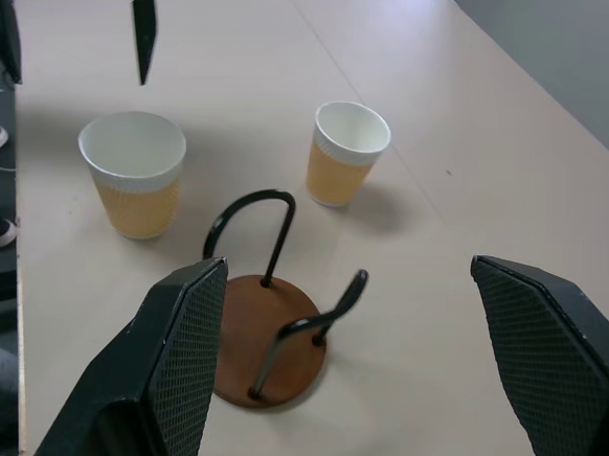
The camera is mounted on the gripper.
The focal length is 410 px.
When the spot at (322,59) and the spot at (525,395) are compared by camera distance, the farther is the spot at (322,59).
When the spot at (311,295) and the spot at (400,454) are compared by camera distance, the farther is the spot at (311,295).
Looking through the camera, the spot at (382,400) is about 317 mm away.
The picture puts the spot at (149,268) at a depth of 340 mm.
